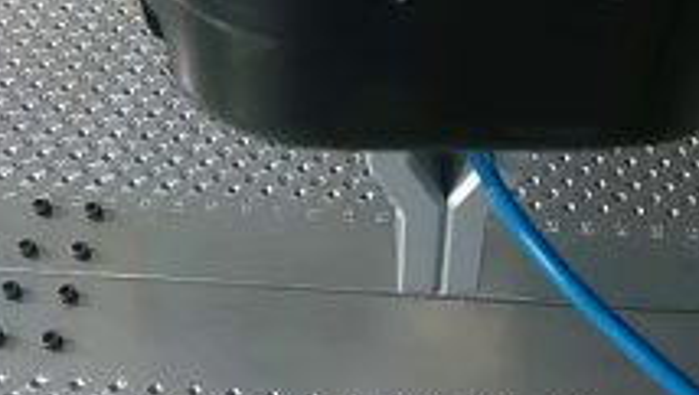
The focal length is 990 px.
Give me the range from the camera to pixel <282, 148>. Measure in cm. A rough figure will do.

about 62 cm

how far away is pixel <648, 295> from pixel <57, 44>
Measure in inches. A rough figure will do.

about 17 in

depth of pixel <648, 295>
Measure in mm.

about 544 mm

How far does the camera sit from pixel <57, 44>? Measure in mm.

about 684 mm

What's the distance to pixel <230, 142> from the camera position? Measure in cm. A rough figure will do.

about 62 cm

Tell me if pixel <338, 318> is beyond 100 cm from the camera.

nope

